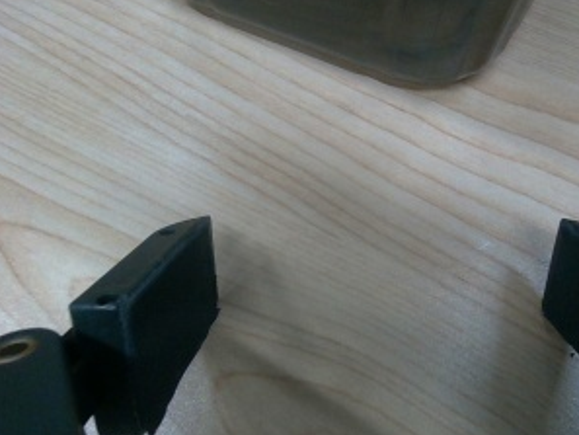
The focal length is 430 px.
Going straight from the box at (365,30) to the surface at (550,252) covers 3.3 inches.
As for the box at (365,30) and the surface at (550,252), the farther away is the box at (365,30).
As the crow flies, the surface at (461,414) to the surface at (51,201) is 4.6 inches.
The estimated depth of the surface at (188,418) from the camera is 3.6 inches.
Along the camera's viewing axis, the surface at (461,414) is 3.4 inches out.
The actual distance between the surface at (408,16) and the surface at (188,418) is close to 4.6 inches.
In this photo, of the surface at (486,385) and the surface at (427,20), the more distant one is the surface at (427,20).
